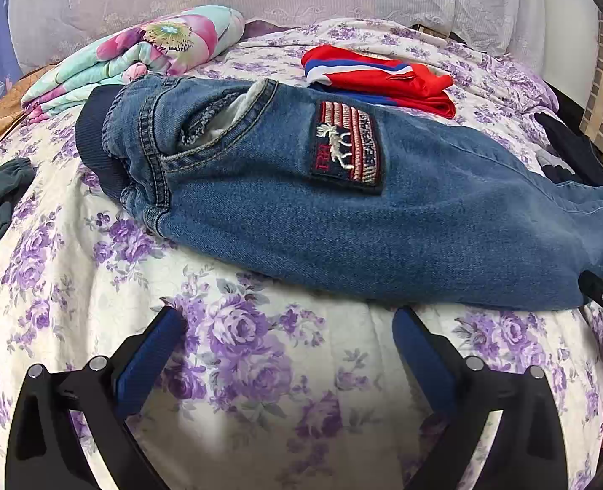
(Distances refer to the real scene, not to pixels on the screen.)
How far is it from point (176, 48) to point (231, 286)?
1.166 ft

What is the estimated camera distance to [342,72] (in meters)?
0.291

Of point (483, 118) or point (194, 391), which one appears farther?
point (483, 118)

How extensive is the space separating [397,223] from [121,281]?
0.447 ft

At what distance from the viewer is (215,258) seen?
0.412ft

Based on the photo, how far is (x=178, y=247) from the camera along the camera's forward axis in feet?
0.418

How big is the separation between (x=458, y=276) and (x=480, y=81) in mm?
650

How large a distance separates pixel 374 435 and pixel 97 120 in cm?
21.3

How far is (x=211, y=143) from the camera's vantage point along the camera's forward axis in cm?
10.4

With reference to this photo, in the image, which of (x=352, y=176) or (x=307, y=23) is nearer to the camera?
(x=352, y=176)

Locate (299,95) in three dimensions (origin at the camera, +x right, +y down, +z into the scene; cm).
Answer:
(0.0, -8.5, 13.0)

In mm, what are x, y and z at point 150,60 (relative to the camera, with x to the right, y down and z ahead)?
(-210, -262, 251)

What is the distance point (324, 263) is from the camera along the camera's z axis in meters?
0.107

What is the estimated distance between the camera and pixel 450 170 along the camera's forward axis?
0.468 feet

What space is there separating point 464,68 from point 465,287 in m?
0.675

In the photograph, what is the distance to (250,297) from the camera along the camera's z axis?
0.115 meters

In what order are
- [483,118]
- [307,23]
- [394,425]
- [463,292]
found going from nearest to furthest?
[394,425]
[463,292]
[483,118]
[307,23]

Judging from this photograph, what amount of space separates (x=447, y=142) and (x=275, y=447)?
21.6 centimetres

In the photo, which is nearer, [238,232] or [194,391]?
[194,391]

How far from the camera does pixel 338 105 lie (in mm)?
134

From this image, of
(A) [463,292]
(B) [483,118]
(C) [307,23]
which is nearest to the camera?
(A) [463,292]

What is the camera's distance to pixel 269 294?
0.117 meters

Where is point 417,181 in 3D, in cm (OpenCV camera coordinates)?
(5.9, -3.1, 11.9)
